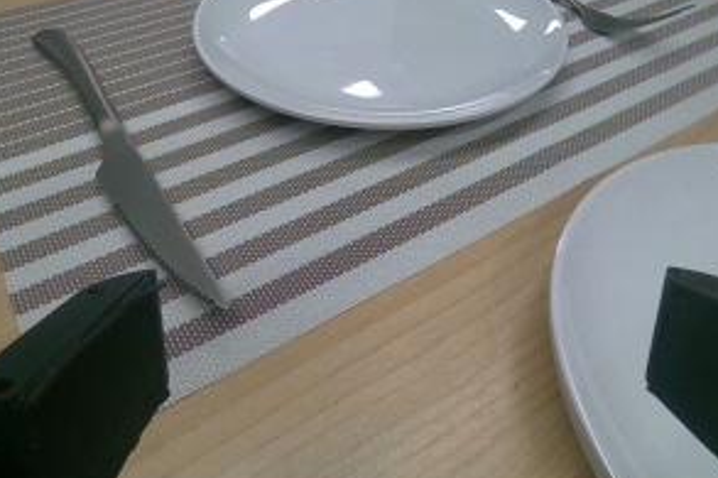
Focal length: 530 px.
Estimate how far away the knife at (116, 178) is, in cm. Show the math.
Actual size ≈ 2.1 cm
Edges: (100, 188), (145, 162)
Apparent size = √((145 − 100)² + (188 − 162)²) = 52 px
Distance from the camera = focal length × actual size / apparent size = 530 × 2.1 / 52 = 21.4 cm
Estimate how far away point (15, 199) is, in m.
0.220
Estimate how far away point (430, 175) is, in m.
0.233
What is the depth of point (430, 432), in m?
0.160
